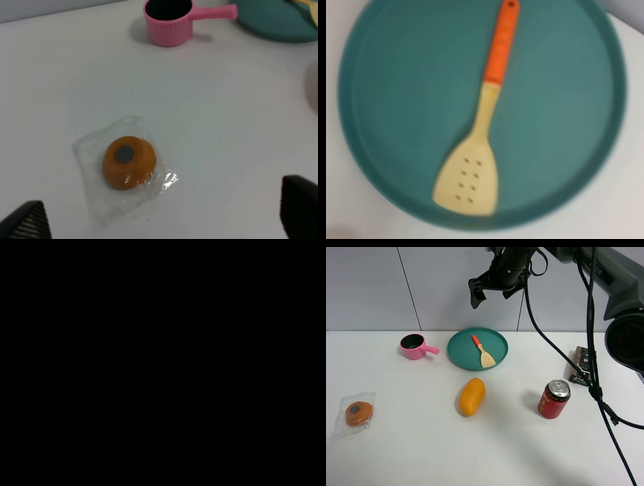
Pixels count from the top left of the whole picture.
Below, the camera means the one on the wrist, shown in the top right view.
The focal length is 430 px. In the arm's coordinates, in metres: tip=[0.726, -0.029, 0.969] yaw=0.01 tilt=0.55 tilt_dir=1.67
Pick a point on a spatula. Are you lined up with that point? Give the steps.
Spatula: at (482, 121)
Where the gripper would land: (485, 186)
Error right in the picture: about 0.000 m
Error up in the picture: about 0.050 m
Picture right, in the arm's axes = (cos(yaw), sin(yaw)) = (cos(0.01), sin(0.01)) = (1.000, 0.010)
Picture up, in the arm's axes = (-sin(yaw), cos(yaw)) = (-0.010, 1.000)
Move = error right * picture right + error up * picture up = 0.000 * (1.000, 0.010) + 0.050 * (-0.010, 1.000) = (-0.001, 0.050) m
Target = tip + move = (0.726, -0.029) + (-0.001, 0.050) = (0.725, 0.021) m
Distance to move = sqrt((-0.001)^2 + 0.050^2) = 0.050 m
Lined up (within 0.02 m)? 0.050 >= 0.02, so no
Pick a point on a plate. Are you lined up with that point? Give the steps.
Plate: at (392, 69)
Where the gripper would land: (485, 186)
Error right in the picture: about -0.073 m
Error up in the picture: about 0.094 m
Picture right, in the arm's axes = (cos(yaw), sin(yaw)) = (cos(0.01), sin(0.01)) = (1.000, 0.010)
Picture up, in the arm's axes = (-sin(yaw), cos(yaw)) = (-0.010, 1.000)
Move = error right * picture right + error up * picture up = -0.073 * (1.000, 0.010) + 0.094 * (-0.010, 1.000) = (-0.074, 0.093) m
Target = tip + move = (0.726, -0.029) + (-0.074, 0.093) = (0.652, 0.064) m
Distance to move = sqrt((-0.074)^2 + 0.093^2) = 0.119 m
Lined up (within 0.02 m)? 0.119 >= 0.02, so no
